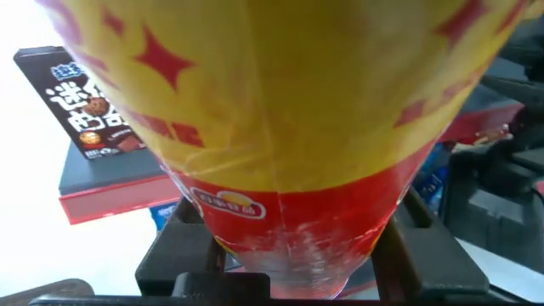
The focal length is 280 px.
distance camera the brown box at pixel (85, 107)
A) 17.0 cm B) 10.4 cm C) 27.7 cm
C
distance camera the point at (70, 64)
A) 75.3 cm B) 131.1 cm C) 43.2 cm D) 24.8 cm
D
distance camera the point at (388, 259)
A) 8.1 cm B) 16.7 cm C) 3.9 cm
A
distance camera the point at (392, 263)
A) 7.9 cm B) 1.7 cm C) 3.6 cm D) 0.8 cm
A
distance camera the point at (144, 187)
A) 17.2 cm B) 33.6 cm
B
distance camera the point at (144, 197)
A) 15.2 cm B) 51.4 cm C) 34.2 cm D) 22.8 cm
C
